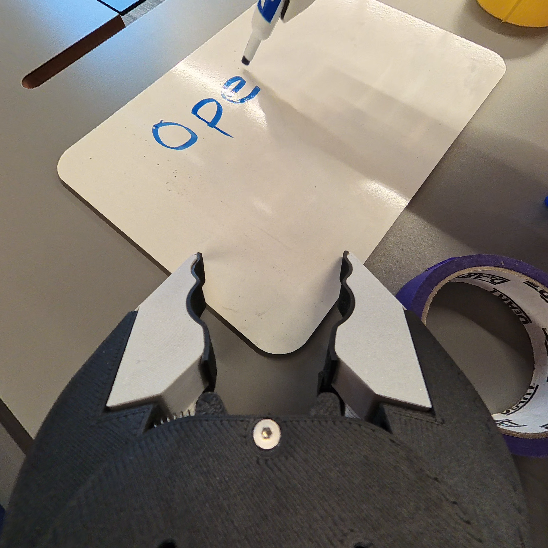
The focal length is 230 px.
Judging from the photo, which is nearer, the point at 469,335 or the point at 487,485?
the point at 487,485

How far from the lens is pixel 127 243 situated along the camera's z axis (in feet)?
0.524

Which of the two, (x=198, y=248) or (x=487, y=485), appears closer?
(x=487, y=485)

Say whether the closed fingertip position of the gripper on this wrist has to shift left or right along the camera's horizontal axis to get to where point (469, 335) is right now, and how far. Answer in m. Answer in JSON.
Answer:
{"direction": "right", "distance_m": 0.119}

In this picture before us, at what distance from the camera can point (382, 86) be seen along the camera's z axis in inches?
7.70

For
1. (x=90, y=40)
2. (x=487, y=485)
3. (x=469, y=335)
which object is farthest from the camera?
(x=90, y=40)

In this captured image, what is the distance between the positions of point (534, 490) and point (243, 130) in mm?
283

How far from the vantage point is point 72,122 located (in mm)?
190

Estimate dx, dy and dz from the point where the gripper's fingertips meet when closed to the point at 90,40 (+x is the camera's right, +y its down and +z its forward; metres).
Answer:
(-0.178, -0.212, 0.071)

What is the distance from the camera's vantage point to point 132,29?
0.221m

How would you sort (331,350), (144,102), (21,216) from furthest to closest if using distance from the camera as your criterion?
(144,102) > (21,216) > (331,350)

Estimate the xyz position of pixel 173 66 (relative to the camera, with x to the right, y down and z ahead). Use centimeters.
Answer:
(-9.0, -18.6, 20.6)

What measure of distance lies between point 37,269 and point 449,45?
381mm

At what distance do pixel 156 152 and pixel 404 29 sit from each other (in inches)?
10.01

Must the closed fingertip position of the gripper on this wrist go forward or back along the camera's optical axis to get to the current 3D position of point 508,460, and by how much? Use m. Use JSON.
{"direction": "back", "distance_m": 0.103}

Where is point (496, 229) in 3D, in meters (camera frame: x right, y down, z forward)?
(0.154, -0.031, 0.159)

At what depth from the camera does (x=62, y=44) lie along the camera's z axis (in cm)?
21.7

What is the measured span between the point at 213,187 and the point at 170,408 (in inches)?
5.78

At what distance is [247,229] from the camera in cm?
16.0

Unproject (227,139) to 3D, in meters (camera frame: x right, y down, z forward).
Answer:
(-0.037, -0.106, 0.181)

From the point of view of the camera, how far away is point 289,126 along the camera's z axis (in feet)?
0.605

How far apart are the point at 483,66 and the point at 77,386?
0.346 m

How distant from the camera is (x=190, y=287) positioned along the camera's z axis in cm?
10.1

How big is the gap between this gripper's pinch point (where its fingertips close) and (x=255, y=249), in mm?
13

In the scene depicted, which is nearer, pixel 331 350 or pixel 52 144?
pixel 331 350

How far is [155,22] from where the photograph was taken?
0.733 feet

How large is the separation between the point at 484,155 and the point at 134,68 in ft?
0.993
